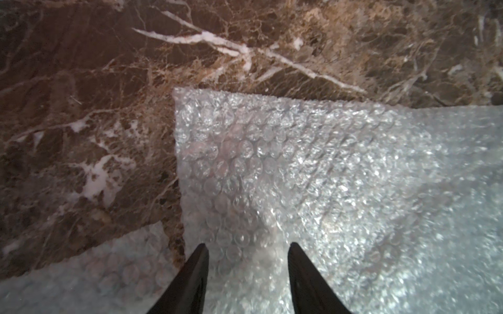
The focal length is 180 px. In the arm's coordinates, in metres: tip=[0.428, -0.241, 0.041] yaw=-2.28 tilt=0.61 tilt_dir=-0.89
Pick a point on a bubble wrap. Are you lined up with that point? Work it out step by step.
Bubble wrap: at (374, 182)
Where the gripper would land if lowered vertically: (243, 238)
Error right in the picture ≈ 0.097 m
Error up in the picture ≈ 0.032 m
Picture right, in the arm's axes = (cos(yaw), sin(yaw)) = (cos(-2.28), sin(-2.28)) = (-0.651, -0.759)
Picture up, in the arm's axes = (-sin(yaw), cos(yaw)) = (0.759, -0.651)
Move = error right · picture right + error up · picture up = 0.097 · (-0.651, -0.759) + 0.032 · (0.759, -0.651) = (-0.039, -0.094) m
Goal = tip + move = (0.428, -0.241) + (-0.039, -0.094) = (0.389, -0.335) m
Length of the move = √((-0.039)² + (-0.094)²) = 0.102 m
Lined up (within 0.02 m)? 0.102 ≥ 0.02, so no
